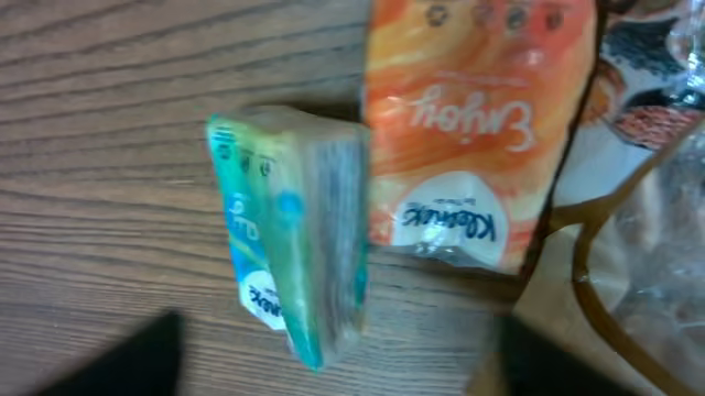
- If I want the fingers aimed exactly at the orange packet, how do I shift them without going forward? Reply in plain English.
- That's 3.1 centimeters to the right and 5.1 centimeters up.
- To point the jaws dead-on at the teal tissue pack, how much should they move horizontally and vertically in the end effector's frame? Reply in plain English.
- Roughly 1.5 centimeters to the left and 1.8 centimeters up.
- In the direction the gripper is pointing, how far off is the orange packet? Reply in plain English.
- 1.8 centimeters along the approach axis.
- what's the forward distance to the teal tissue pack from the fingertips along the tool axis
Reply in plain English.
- Close to 0.9 centimeters.
